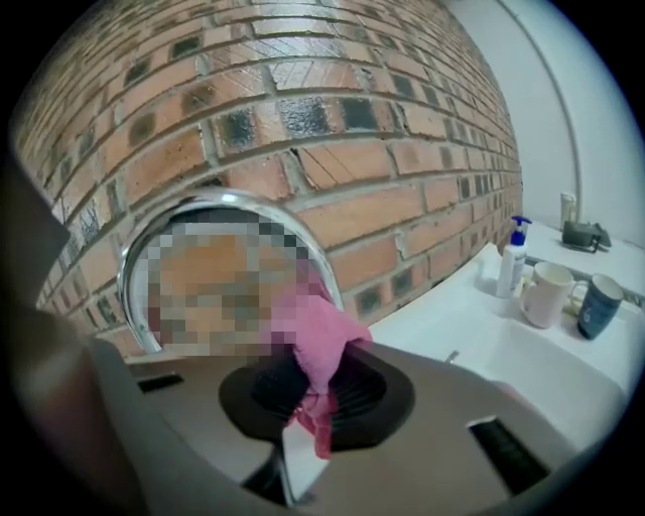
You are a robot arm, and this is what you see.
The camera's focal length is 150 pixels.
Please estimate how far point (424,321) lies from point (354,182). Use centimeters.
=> 24.6cm
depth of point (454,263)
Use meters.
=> 0.268m
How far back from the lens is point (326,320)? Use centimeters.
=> 8.8cm
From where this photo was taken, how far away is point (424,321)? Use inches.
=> 8.5in
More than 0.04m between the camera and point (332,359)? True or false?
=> true
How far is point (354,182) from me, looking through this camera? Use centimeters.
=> 16.3cm
